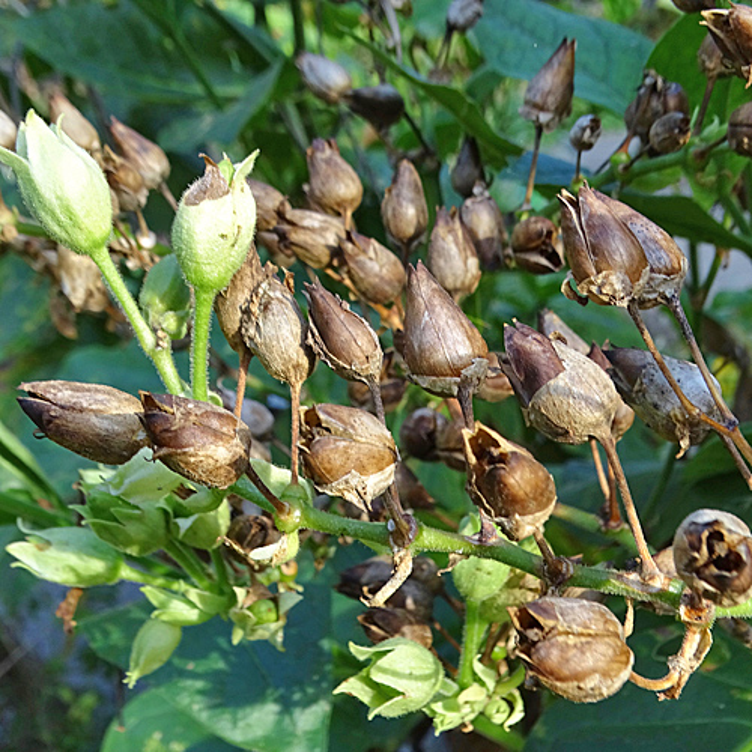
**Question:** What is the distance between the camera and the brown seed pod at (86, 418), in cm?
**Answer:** 16.5

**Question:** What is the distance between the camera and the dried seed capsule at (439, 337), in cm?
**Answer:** 17.3

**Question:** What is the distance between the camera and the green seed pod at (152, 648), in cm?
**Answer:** 20.8

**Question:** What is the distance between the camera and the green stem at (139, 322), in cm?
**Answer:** 18.4

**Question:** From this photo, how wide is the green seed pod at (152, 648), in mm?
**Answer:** 7

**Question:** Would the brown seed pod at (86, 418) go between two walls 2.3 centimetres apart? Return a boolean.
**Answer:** true

